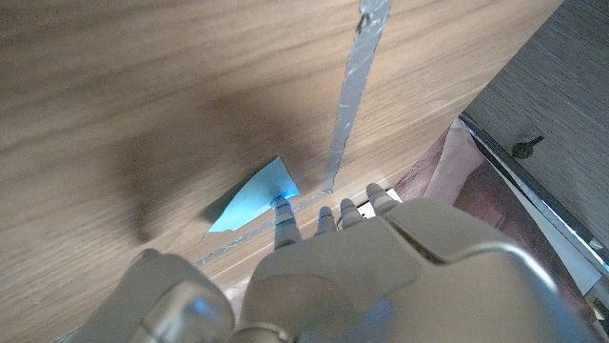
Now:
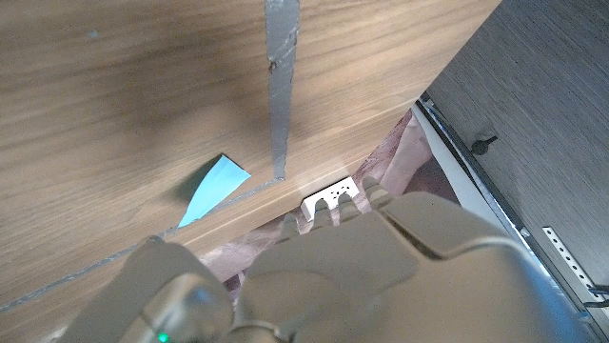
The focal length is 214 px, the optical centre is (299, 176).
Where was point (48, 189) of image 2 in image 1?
[79, 207]
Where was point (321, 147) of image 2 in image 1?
[376, 150]
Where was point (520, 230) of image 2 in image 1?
[590, 241]
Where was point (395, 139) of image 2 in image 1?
[438, 144]
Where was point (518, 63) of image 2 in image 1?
[558, 55]
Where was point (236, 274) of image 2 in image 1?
hidden
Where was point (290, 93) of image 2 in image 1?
[367, 71]
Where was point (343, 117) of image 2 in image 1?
[408, 110]
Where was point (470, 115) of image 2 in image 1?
[506, 117]
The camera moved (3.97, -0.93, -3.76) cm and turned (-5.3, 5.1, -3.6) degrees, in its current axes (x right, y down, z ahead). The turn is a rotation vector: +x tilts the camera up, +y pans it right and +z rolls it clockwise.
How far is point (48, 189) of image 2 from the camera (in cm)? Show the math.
Match in image 1: (79, 207)
Lens distortion: small
Without the rotation = (79, 207) rotated by (5.3, -5.1, 3.6) degrees = (36, 173)
Shift in y = 173 − 189 = -16 px
Pixels from centre = 173 − 176 = -3 px
Depth = (focal length × move down − pixels from centre × move ahead) ÷ shift = (214 × (-0.93) − (-3) × (-3.76)) ÷ (-16) = (-199.02 − 11.28) ÷ (-16) = -210.3 ÷ (-16) = 13.1 cm
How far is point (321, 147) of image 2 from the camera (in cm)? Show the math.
Match in image 1: (376, 150)
Lens distortion: small
Without the rotation = (376, 150) rotated by (5.3, -5.1, 3.6) degrees = (358, 135)
Shift in x = 358 − 321 = 37 px
Pixels from centre = 358 − 299 = 59 px
Depth = (focal length × move right − pixels from centre × move ahead) ÷ shift = (214 × 3.97 − 59 × (-3.76)) ÷ 37 = (849.58 − (-221.84)) ÷ 37 = 1071.42 ÷ 37 = 29.0 cm
